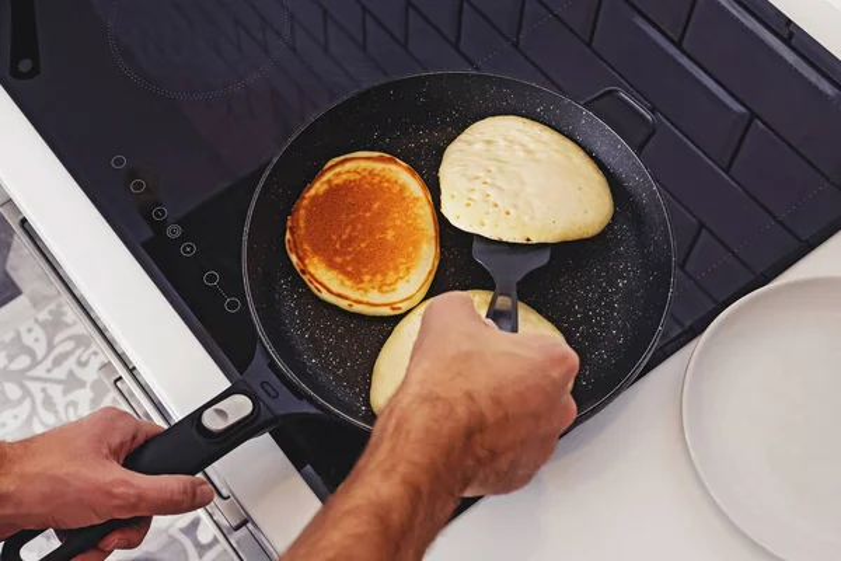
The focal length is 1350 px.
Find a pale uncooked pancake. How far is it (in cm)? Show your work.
Location: (408, 335)
Edge pixels: (374, 369), (529, 306)
Apparent span = √((529 - 374)² + (369 - 306)²) = 167 px
Actual span ≈ 10.6 cm
Depth = focal length · actual span / apparent span = 1350 · 10.6 / 167 = 85.7 cm
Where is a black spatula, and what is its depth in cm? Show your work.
Location: (508, 275)
Edge pixels: (502, 330), (510, 244)
Apparent span = √((510 - 502)² + (330 - 244)²) = 86 px
Actual span ≈ 5.6 cm
Depth = focal length · actual span / apparent span = 1350 · 5.6 / 86 = 87.9 cm
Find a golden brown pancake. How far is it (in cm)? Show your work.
Location: (366, 234)
Edge pixels: (348, 154), (384, 314)
Apparent span = √((384 - 348)² + (314 - 154)²) = 164 px
Actual span ≈ 11.0 cm
Depth = focal length · actual span / apparent span = 1350 · 11.0 / 164 = 90.5 cm
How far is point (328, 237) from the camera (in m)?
0.91
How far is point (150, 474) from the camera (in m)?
0.79
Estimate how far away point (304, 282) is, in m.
0.91
